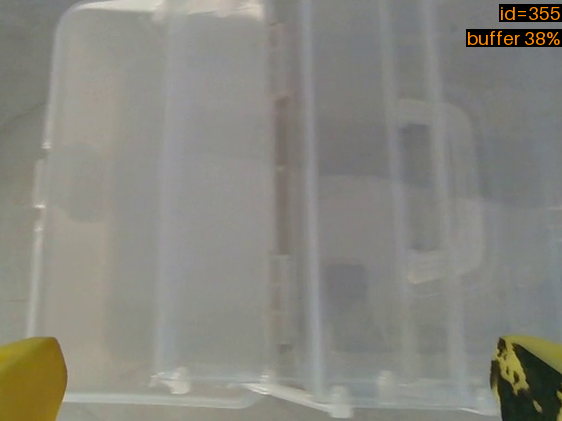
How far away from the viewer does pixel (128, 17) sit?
12.0 in
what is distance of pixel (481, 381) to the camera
11.3 in
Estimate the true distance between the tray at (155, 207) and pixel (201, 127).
2.9 in
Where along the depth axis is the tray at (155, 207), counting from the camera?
13.2 in
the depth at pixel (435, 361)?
11.6 in
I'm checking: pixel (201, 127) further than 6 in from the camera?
yes
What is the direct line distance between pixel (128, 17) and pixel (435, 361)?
12.7 in
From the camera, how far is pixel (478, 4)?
13.0 in
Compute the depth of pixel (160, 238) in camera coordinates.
13.0 in
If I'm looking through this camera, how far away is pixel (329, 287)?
12.3 in
